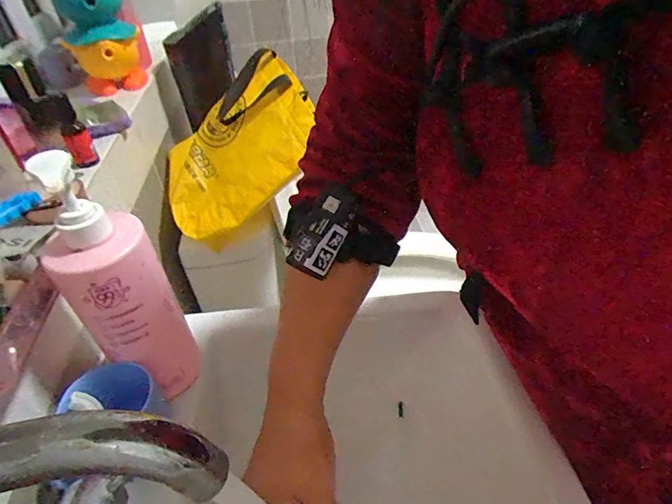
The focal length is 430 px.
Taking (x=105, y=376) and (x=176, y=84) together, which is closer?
(x=105, y=376)

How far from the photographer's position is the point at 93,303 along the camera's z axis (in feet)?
1.132

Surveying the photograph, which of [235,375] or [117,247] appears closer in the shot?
[117,247]

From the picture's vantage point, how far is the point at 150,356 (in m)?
0.402

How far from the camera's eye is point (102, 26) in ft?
2.140

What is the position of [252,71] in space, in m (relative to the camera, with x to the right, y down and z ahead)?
(-0.131, -0.283, 0.666)

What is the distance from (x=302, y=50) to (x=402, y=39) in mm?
1463

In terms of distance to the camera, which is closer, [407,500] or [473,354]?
[407,500]

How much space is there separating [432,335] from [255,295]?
0.368 m

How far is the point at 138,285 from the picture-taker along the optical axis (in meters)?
0.359

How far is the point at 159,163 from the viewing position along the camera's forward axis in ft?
2.401

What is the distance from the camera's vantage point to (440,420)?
18.78 inches

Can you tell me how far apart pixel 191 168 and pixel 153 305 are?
1.154ft

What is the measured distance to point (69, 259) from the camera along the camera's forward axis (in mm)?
331

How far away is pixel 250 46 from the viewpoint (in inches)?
60.00

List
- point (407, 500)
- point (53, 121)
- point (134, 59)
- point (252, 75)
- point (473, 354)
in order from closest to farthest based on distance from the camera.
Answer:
point (407, 500) < point (473, 354) < point (53, 121) < point (252, 75) < point (134, 59)

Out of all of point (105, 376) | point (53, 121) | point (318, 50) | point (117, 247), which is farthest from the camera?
point (318, 50)

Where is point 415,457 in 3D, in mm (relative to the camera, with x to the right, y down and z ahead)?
(86, 224, 463)

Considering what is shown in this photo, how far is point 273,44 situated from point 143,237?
4.615 ft

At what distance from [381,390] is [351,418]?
4.7 cm

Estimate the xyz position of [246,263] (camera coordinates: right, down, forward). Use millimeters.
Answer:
(-157, 21, 747)

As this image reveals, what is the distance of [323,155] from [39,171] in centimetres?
20.2

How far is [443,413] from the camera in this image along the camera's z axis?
0.480m
